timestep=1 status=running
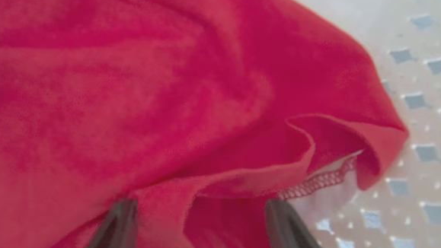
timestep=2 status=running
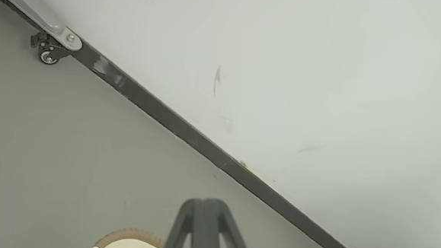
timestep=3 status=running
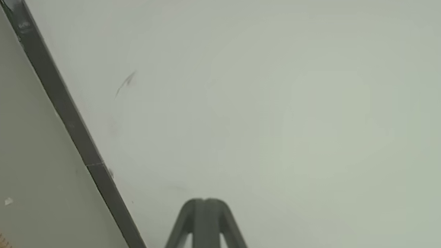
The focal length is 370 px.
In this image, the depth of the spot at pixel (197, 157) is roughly 78 centimetres.
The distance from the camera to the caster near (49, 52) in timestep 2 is 71 centimetres.
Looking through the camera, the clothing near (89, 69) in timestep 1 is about 10 centimetres away.
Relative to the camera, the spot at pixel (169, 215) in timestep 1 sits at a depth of 10 centimetres.
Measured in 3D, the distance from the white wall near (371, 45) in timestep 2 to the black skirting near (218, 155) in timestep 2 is 40 centimetres.
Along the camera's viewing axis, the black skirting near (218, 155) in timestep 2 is 87 centimetres out.
